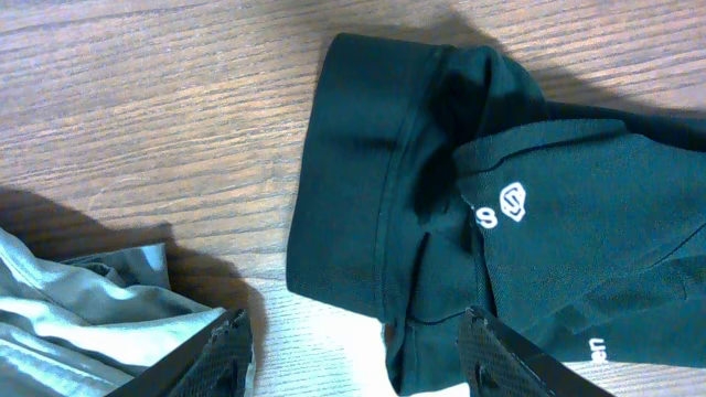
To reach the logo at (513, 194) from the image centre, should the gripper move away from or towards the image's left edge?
away from
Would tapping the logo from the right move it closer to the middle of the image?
yes
